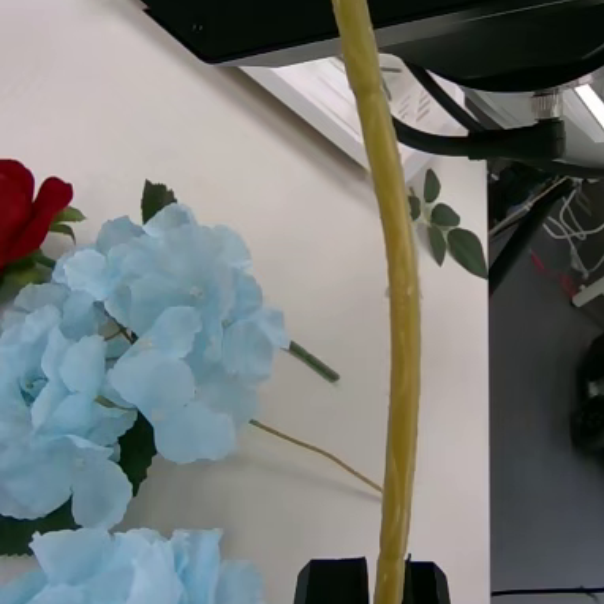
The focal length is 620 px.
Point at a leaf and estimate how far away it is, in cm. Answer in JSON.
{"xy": [467, 249], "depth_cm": 72.5}
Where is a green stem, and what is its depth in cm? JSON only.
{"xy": [323, 369], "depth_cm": 46.6}
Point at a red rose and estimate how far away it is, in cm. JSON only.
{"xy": [22, 222], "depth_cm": 31.3}
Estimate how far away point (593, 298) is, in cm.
282.6
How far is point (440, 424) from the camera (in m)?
0.525
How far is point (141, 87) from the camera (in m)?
0.513
